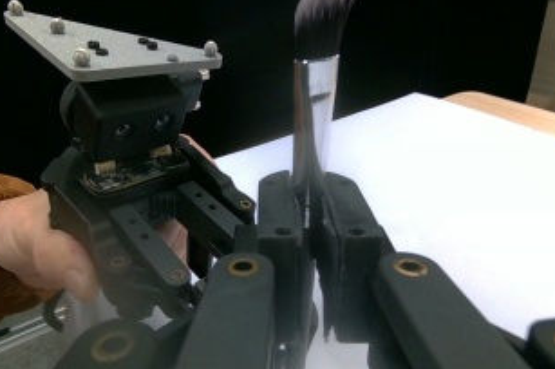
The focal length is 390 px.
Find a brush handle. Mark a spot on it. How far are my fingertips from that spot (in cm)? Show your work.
Where the fingertips would meet: at (301, 202), depth ≈ 11.2 cm
Brush handle: at (315, 73), depth ≈ 8.4 cm
Ahead = object depth - fingertip depth = 8.4 - 11.2 = -2.8 cm
Right of the fingertips ≈ 0.1 cm
Down from the fingertips ≈ -2.9 cm
Distance = √(ahead² + right² + down²) = √((-2.8)² + 0.1² + (-2.9)²) = 4.0 cm
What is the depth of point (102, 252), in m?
0.144
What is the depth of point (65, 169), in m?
0.171
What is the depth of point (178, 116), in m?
0.174
